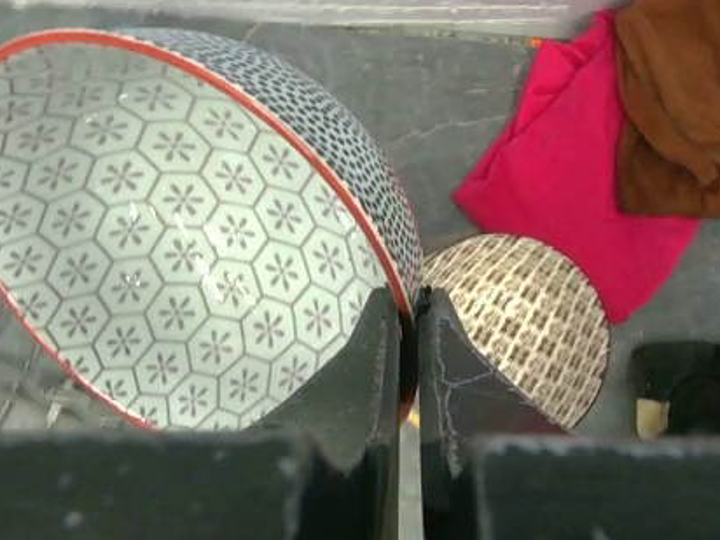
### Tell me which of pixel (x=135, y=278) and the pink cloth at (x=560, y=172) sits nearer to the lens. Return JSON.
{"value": "pixel (x=135, y=278)"}

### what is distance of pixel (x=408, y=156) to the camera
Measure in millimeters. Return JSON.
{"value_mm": 510}

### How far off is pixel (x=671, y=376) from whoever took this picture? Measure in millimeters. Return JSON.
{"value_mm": 491}

